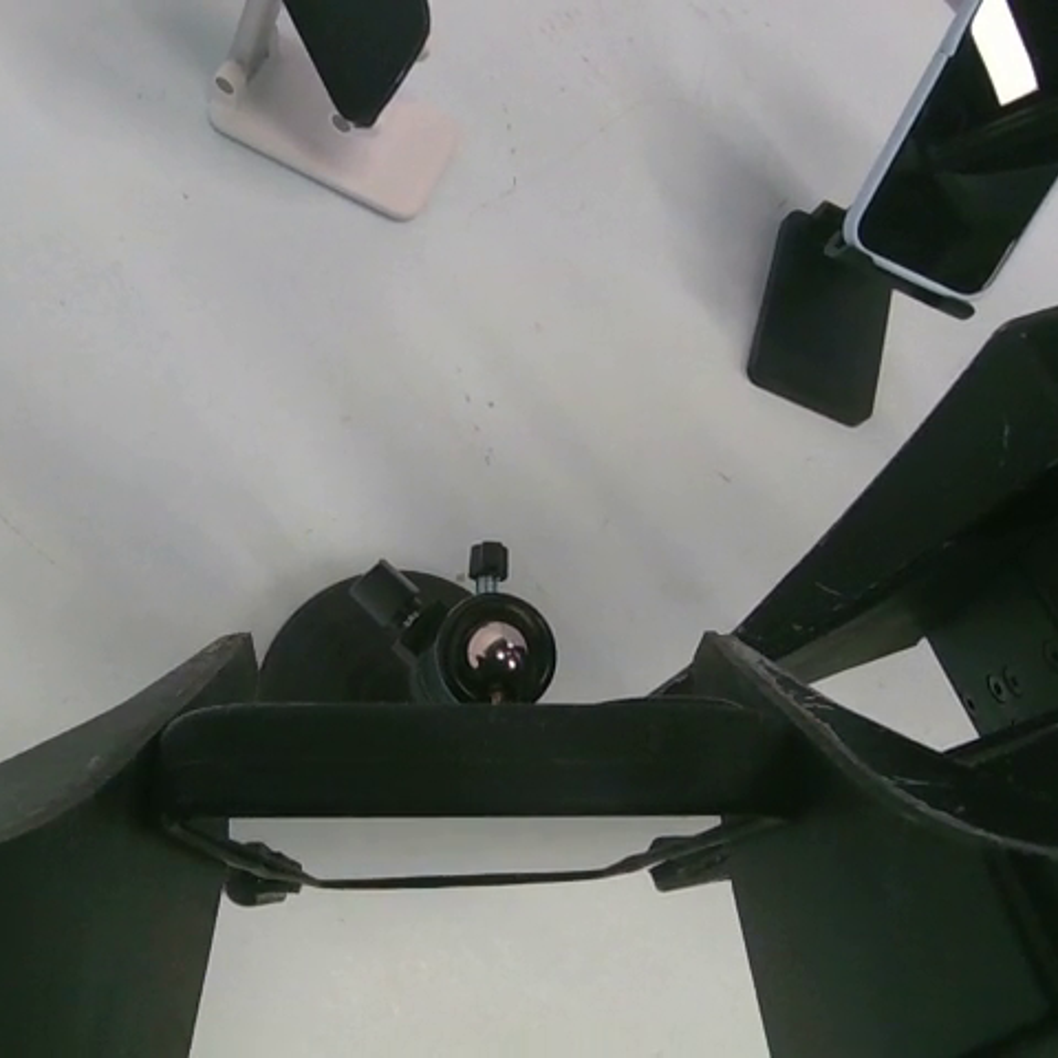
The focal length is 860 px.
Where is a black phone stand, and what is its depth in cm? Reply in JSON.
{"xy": [821, 331], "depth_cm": 45.3}
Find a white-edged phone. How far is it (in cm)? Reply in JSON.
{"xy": [1026, 76], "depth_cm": 35.0}
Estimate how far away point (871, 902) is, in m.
0.079
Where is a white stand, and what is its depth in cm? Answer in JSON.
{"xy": [272, 104], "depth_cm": 41.4}
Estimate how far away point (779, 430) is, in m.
0.440
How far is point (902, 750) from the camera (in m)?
0.091
